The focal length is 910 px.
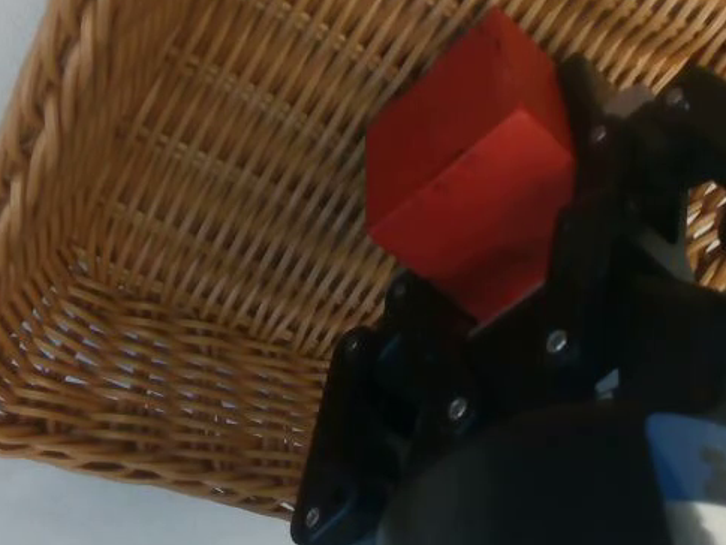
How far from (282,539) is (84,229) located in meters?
0.20

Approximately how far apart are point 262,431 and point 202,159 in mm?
96

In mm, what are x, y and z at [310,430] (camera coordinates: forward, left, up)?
(318, 18, -55)

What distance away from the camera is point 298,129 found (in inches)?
10.37

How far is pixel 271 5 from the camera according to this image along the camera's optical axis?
0.24 metres

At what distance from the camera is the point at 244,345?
12.47 inches

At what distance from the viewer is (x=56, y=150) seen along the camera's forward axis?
20.9 cm

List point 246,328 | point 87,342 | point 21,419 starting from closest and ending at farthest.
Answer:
1. point 21,419
2. point 87,342
3. point 246,328

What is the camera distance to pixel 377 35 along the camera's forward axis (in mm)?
244

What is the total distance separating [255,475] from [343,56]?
0.14 metres

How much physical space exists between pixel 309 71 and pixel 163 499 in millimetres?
229

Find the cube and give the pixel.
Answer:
(463,163)

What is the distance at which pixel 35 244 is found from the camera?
0.26 metres

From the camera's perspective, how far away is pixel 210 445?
0.977ft

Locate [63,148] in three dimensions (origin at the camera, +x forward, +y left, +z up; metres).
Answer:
(0.213, 0.068, 0.028)

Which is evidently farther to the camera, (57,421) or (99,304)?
(99,304)

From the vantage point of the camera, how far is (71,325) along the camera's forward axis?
29.0cm

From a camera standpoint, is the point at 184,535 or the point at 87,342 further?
the point at 184,535
